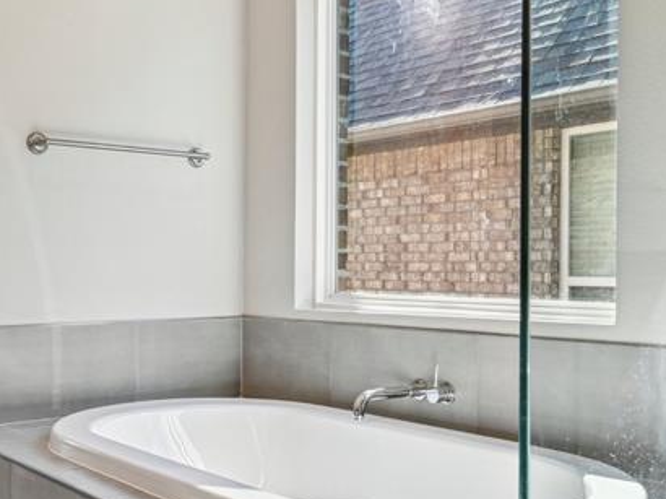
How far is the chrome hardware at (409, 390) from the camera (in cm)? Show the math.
Edges: (350, 408), (455, 390)
Physical span ~ 30.0 cm
Apparent span = sqrt((455 - 350)**2 + (408 - 390)**2) = 107 px
Focal length ~ 880 px
Distance from the camera = focal length * physical span / apparent span = 880 * 30.0 / 107 = 246.7 cm
